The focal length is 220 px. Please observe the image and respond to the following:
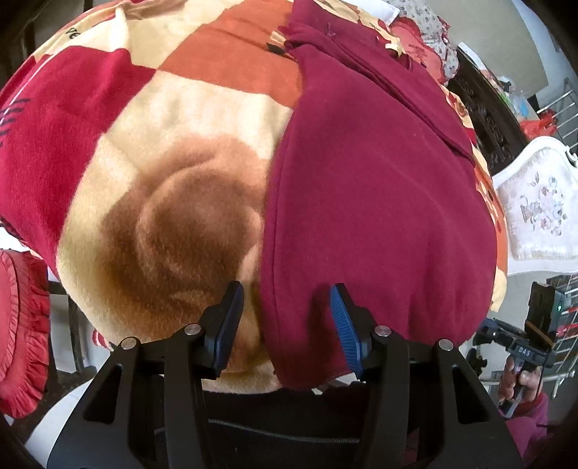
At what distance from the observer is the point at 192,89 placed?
13.2 centimetres

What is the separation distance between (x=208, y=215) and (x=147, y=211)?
34 mm

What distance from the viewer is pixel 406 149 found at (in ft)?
0.624

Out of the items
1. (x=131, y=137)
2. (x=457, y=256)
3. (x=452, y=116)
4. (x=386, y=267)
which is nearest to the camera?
(x=131, y=137)

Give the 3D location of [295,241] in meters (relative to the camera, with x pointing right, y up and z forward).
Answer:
(0.005, -0.003, 0.124)

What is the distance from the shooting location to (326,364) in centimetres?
11.5

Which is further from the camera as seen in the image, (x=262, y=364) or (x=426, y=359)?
(x=262, y=364)

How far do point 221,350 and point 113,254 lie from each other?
72mm

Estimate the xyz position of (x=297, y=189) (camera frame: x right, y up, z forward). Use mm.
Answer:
(6, 28, 131)

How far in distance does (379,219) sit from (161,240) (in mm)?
136

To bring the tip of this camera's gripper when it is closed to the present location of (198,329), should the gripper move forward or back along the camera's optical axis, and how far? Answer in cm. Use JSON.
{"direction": "back", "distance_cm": 5.7}

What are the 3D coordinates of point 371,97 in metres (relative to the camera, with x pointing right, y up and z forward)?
(0.089, 0.146, 0.188)

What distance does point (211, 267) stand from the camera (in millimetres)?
113

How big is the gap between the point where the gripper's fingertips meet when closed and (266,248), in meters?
0.032

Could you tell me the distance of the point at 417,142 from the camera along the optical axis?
0.671 ft

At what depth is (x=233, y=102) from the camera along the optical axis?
144 mm

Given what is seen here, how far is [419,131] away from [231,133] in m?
0.225

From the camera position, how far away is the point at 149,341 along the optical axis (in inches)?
3.56

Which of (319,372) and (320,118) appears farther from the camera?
(320,118)

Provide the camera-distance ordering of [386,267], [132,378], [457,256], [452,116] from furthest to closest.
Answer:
[452,116]
[457,256]
[386,267]
[132,378]

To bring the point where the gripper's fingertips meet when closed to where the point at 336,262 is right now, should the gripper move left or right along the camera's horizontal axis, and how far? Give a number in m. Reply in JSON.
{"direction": "right", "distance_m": 0.030}

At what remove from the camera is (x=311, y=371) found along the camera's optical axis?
0.112 meters

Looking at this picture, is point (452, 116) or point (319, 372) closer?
point (319, 372)

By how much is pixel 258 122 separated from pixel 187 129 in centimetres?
5.2

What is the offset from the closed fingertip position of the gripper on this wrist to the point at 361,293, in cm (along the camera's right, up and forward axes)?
(4.8, -0.2, 0.2)

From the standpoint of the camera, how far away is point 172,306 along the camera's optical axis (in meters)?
0.101

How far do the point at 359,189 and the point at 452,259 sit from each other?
112 mm
